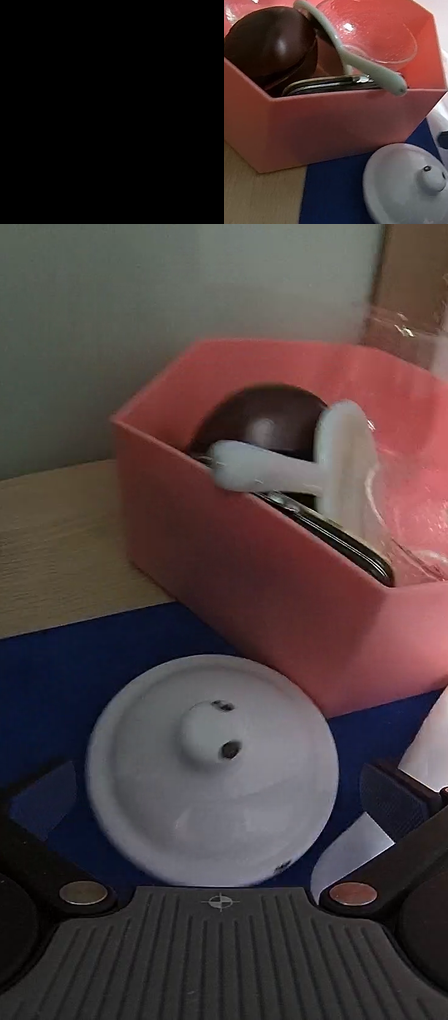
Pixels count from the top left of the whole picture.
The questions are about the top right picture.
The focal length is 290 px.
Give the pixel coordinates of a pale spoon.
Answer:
(352,54)

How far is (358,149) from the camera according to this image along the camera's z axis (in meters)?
0.24

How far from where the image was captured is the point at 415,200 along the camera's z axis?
20.9cm

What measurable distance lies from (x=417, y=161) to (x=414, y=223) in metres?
0.05

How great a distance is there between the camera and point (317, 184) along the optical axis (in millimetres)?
209

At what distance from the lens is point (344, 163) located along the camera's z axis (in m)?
0.23

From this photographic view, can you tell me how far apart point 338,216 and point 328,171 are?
3.8cm

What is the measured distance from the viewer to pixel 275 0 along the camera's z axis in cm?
30.5

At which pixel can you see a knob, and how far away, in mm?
(432, 179), 214 mm

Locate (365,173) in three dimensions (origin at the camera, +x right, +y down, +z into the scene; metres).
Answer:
(0.023, 0.047, 0.219)

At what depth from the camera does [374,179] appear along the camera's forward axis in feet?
0.71

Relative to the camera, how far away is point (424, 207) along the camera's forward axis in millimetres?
207

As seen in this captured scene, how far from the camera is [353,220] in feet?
0.65

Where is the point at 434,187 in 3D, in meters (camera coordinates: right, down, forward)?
(0.076, 0.057, 0.211)

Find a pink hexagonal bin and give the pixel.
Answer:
(352, 128)
